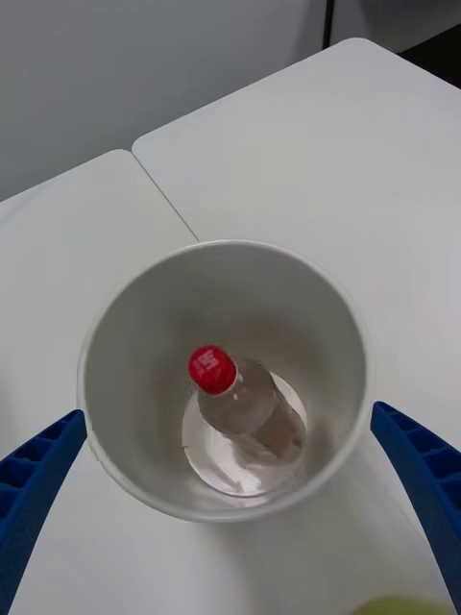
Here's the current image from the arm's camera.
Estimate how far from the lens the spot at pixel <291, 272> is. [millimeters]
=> 311 mm
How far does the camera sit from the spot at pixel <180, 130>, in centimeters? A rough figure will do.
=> 74 cm
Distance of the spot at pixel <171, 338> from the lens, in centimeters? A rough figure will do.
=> 37 cm
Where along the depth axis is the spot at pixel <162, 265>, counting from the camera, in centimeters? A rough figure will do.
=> 31 cm
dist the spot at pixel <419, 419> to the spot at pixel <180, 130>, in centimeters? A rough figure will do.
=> 66 cm
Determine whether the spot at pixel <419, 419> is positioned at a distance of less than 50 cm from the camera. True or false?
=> True
